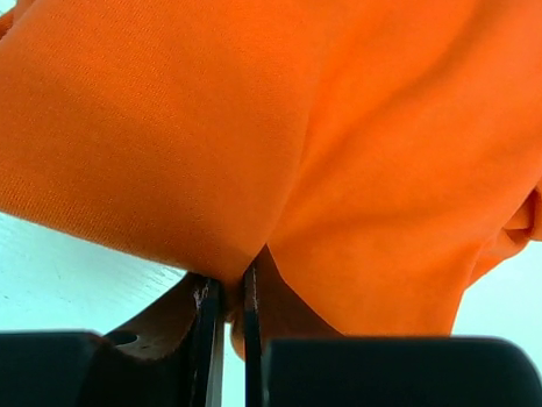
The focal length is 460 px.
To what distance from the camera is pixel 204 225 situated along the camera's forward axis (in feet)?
0.389

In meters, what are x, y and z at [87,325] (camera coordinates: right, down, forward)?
(-0.076, 0.051, 0.189)

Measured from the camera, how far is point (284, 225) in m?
0.174

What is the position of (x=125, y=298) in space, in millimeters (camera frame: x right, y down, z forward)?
(-61, 40, 191)

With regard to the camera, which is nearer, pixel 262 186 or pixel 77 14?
pixel 77 14

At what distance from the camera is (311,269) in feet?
0.593

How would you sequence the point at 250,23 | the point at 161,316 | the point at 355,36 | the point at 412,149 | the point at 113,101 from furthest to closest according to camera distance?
the point at 412,149, the point at 355,36, the point at 250,23, the point at 113,101, the point at 161,316

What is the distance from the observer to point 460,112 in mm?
181

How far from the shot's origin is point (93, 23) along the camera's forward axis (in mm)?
103

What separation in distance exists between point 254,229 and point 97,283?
0.092 meters

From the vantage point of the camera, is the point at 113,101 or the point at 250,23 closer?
the point at 113,101

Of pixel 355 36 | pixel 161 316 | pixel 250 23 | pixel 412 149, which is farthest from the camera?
pixel 412 149

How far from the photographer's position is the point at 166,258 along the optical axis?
113 millimetres

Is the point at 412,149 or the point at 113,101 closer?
the point at 113,101

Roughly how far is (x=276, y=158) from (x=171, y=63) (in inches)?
1.61

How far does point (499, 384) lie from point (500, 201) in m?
0.181

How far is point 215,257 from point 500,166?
133 mm

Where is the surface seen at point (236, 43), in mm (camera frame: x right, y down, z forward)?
(-10, -44, 126)

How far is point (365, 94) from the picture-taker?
170 mm

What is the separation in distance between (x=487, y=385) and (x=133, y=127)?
95mm

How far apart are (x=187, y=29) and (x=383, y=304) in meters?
0.134

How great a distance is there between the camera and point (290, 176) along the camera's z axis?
0.465 feet

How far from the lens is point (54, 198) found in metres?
0.099
